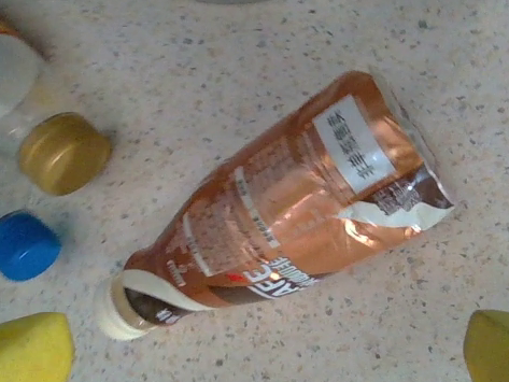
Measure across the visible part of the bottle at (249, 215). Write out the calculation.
Real size ≈ 5.3 cm
Edge pixels: (216, 170), (303, 288)
Size in pixels = √((303 − 216)² + (288 − 170)²) = 147 px
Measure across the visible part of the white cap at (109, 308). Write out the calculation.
Real size ≈ 2.9 cm
Edge pixels: (96, 292), (135, 338)
Size in pixels = √((135 − 96)² + (338 − 292)²) = 60 px
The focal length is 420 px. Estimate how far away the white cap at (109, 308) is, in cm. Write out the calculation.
Distance = focal length × real size / size in pixels = 420 × 2.9 / 60 = 20.3 cm
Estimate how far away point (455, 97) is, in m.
0.171
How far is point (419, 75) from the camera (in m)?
0.176
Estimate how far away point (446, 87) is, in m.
0.172
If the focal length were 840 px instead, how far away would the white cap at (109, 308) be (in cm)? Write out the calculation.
Distance = focal length × real size / size in pixels = 840 × 2.9 / 60 = 40.6 cm
